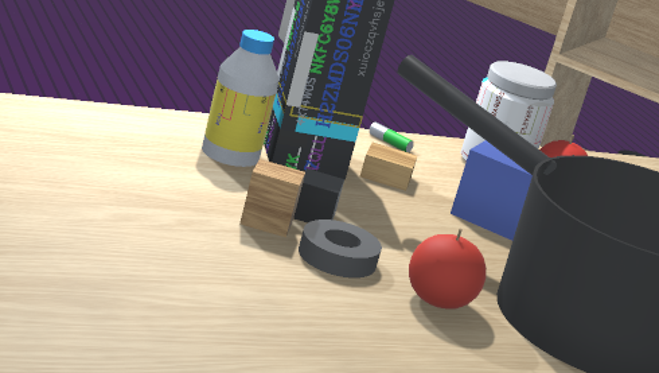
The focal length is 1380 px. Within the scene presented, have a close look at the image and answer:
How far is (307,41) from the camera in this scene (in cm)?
127.4

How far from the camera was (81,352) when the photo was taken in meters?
0.941

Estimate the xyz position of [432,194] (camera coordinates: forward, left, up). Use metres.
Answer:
(1.363, -0.102, -0.008)

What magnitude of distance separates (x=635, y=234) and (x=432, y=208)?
0.646ft

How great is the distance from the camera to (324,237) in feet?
3.811

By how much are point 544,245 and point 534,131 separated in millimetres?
345

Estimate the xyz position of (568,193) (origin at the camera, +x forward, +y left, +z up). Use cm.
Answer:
(122.7, -21.2, -0.6)

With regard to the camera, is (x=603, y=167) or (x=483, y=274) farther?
(x=603, y=167)

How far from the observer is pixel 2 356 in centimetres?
91.2

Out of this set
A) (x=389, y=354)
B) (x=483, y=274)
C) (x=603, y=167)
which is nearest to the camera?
(x=389, y=354)

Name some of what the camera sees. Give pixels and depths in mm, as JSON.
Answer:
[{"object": "box", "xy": [328, 63], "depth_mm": 1287}, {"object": "pot", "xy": [605, 279], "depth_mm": 1067}, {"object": "bottle", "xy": [242, 103], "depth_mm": 1279}, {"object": "block", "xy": [272, 198], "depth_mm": 1177}]

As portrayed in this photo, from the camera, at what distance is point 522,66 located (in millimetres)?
1462

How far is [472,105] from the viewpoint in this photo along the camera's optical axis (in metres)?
1.224

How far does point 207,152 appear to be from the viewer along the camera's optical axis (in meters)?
1.309

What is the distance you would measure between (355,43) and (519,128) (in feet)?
0.763

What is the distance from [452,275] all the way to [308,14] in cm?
30.3

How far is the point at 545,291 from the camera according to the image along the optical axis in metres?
1.104
